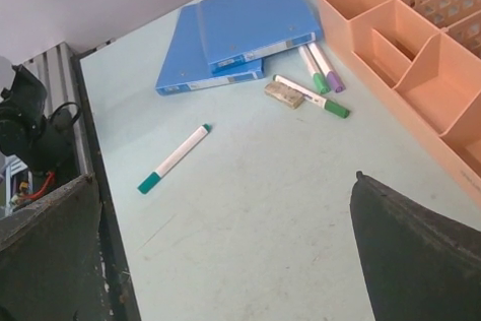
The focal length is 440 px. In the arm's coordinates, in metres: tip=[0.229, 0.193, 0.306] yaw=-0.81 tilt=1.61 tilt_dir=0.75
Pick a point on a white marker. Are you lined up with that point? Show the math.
White marker: pixel (188, 145)
Going straight down, the gripper lands: below the picture
Offset right in the picture ≈ -0.143 m
Offset up in the picture ≈ 0.281 m
Picture right, in the arm's axes = (cos(yaw), sin(yaw)) = (cos(-0.81), sin(-0.81)) = (0.689, -0.724)
Picture up, in the arm's axes = (-sin(yaw), cos(yaw)) = (0.724, 0.689)
Move = offset right * picture right + offset up * picture up = -0.143 * (0.689, -0.724) + 0.281 * (0.724, 0.689) = (0.105, 0.297) m
New position = tip + move = (0.229, 0.193) + (0.105, 0.297) = (0.334, 0.490) m
Distance to move = sqrt(0.105^2 + 0.297^2) = 0.315 m
Lined up (within 0.02 m)? 0.315 >= 0.02, so no
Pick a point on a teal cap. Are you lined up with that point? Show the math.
Teal cap: pixel (145, 186)
Going straight down, the gripper lands: below the picture
Offset right in the picture ≈ -0.199 m
Offset up in the picture ≈ 0.231 m
Picture right, in the arm's axes = (cos(yaw), sin(yaw)) = (cos(-0.81), sin(-0.81)) = (0.689, -0.724)
Picture up, in the arm's axes = (-sin(yaw), cos(yaw)) = (0.724, 0.689)
Move = offset right * picture right + offset up * picture up = -0.199 * (0.689, -0.724) + 0.231 * (0.724, 0.689) = (0.030, 0.303) m
New position = tip + move = (0.229, 0.193) + (0.030, 0.303) = (0.259, 0.496) m
Distance to move = sqrt(0.030^2 + 0.303^2) = 0.304 m
Lined up (within 0.02 m)? 0.304 >= 0.02, so no
